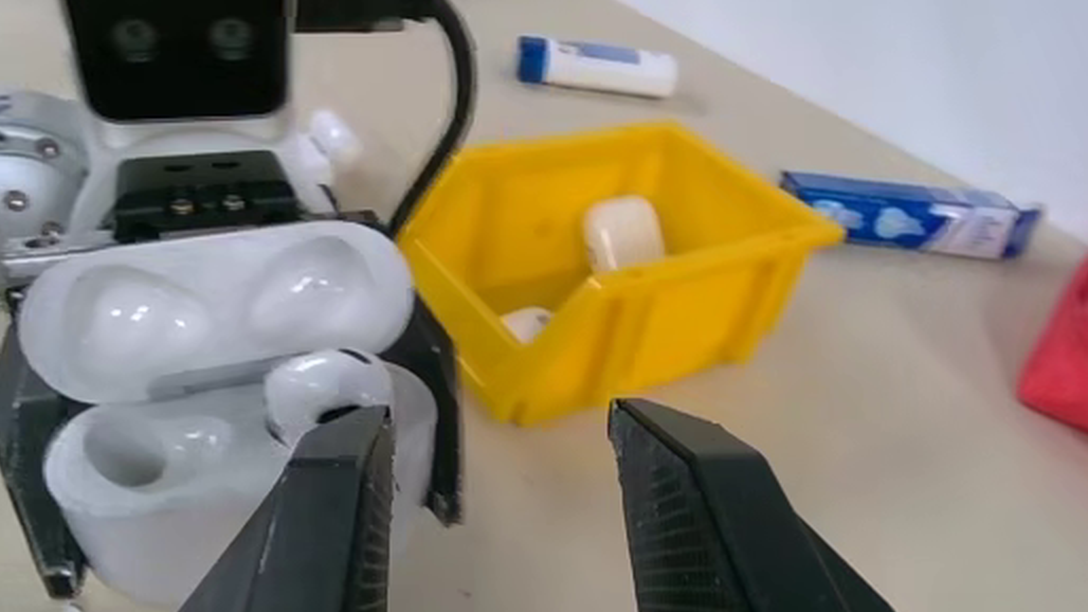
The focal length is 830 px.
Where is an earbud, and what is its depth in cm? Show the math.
Location: (316, 388)
Opposite edges: (267, 414), (381, 364)
Apparent size = sqrt((381 - 267)^2 + (414 - 364)^2) = 124 px
Real size ≈ 1.9 cm
Distance = focal length * real size / apparent size = 830 * 1.9 / 124 = 12.7 cm
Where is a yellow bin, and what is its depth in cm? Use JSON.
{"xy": [496, 246], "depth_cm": 45.6}
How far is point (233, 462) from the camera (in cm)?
12.5
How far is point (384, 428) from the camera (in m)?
0.088
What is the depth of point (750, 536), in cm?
6.7
